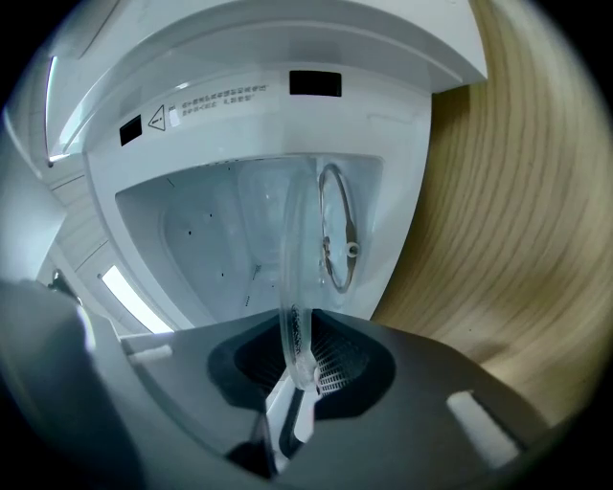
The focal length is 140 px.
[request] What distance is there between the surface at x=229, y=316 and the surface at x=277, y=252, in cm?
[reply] About 19.8 centimeters
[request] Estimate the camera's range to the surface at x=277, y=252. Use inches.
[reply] About 15.0 inches
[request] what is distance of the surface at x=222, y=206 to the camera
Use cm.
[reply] About 25.4 centimeters
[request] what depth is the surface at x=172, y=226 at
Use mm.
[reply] About 134 millimeters
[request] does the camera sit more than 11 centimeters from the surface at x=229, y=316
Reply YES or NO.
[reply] YES
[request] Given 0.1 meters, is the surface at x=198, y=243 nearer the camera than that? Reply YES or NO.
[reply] NO
